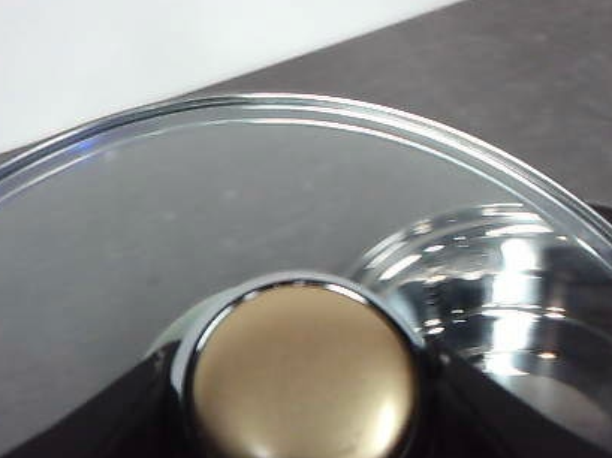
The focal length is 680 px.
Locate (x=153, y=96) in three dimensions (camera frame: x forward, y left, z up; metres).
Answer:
(0.806, 0.181, 0.158)

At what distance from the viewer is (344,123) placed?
7.70 inches

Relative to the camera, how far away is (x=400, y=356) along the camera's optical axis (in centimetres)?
10.9

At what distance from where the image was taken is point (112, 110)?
79.9 centimetres

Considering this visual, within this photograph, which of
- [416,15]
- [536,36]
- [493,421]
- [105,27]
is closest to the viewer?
[493,421]

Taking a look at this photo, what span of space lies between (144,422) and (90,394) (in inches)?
19.14

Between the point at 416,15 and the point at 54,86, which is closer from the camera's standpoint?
the point at 54,86

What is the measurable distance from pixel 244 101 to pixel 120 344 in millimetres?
428

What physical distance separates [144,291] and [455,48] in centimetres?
50.3

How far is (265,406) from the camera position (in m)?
0.103

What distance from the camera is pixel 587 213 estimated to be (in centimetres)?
18.3

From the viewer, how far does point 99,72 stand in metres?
0.768

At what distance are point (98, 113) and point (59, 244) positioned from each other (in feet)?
1.049

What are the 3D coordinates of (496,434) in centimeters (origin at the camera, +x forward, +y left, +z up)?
(9.2, -2.6, -2.8)

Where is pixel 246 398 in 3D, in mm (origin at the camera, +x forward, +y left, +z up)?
(104, 9, -26)

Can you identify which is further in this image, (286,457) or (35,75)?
(35,75)

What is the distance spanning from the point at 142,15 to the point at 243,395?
0.712m

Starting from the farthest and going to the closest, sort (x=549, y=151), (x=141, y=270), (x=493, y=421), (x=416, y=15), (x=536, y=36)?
(x=416, y=15) > (x=536, y=36) > (x=549, y=151) > (x=141, y=270) > (x=493, y=421)

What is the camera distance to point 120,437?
0.093 metres

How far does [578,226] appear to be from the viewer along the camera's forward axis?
0.183 meters

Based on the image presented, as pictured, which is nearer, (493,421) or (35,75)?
(493,421)

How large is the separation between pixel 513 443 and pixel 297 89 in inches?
29.51

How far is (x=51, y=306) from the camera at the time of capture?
60.1 cm
